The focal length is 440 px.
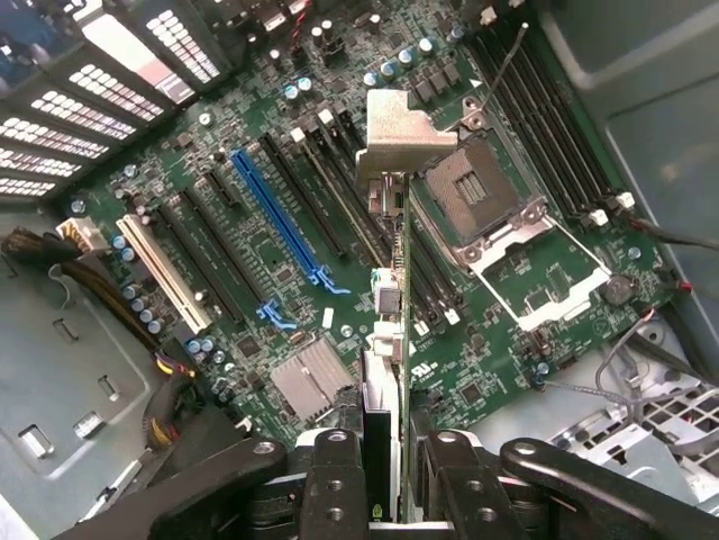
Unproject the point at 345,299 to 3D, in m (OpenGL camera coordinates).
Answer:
(-0.009, -0.016, -0.301)

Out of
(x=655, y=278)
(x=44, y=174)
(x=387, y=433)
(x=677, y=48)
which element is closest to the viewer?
(x=387, y=433)

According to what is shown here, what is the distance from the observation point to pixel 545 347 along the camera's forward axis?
29.6 centimetres

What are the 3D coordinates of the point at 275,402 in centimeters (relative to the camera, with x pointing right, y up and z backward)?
(-5.7, -8.8, -30.7)

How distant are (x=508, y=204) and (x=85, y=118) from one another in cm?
25.2

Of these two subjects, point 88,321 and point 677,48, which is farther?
point 88,321

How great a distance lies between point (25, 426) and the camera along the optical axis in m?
0.183

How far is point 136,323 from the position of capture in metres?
0.289

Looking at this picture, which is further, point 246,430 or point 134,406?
point 246,430

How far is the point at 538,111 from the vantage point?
29.0 cm

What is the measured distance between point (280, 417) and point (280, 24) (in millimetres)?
254

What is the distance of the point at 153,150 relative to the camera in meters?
0.284

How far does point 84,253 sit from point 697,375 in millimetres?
428

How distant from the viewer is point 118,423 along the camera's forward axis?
0.232 m

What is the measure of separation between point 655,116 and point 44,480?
1.135 feet

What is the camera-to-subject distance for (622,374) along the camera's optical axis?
33.4 centimetres

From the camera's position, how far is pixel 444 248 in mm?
297

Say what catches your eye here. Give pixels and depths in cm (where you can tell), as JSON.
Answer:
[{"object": "green motherboard", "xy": [225, 191], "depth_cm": 27.8}, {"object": "open CPU socket", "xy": [487, 187], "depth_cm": 29.3}, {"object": "gpu", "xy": [397, 281]}]
